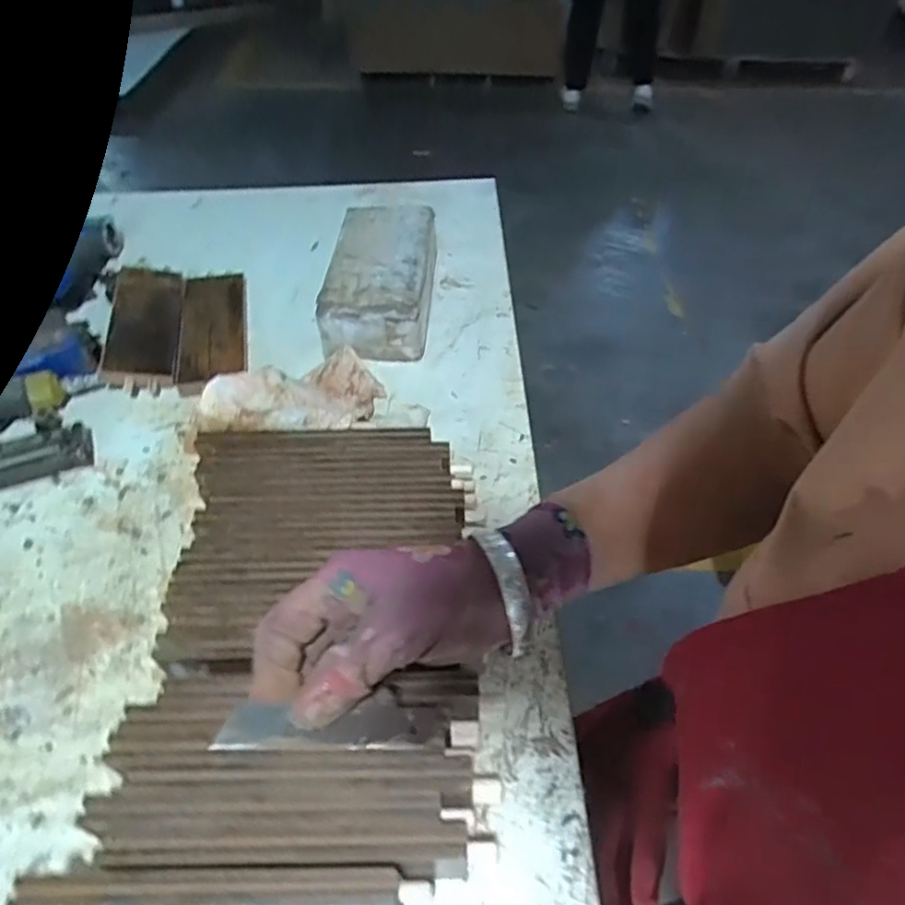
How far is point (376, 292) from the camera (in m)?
0.656
